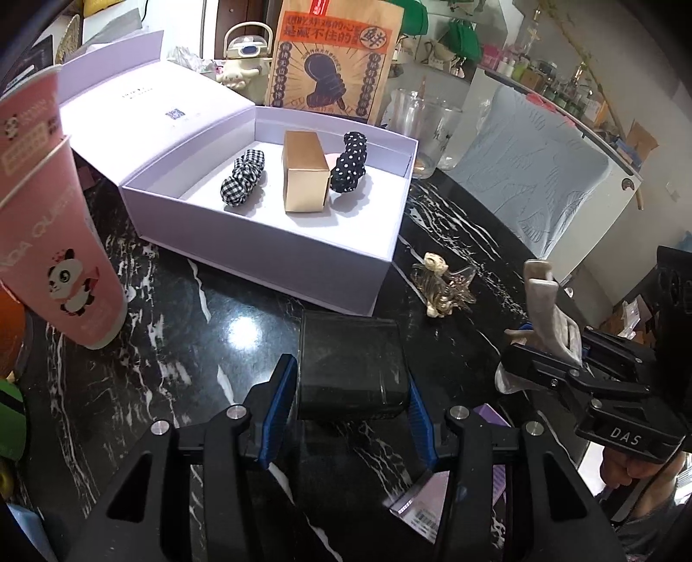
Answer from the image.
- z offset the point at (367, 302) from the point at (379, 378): 2.8 in
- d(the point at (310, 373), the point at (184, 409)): 3.8 in
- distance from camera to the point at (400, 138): 10.6 in
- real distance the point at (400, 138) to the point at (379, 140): 1.0 in
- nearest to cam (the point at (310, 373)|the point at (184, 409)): the point at (310, 373)
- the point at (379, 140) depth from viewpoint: 11.0 in
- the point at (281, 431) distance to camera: 3.3 in
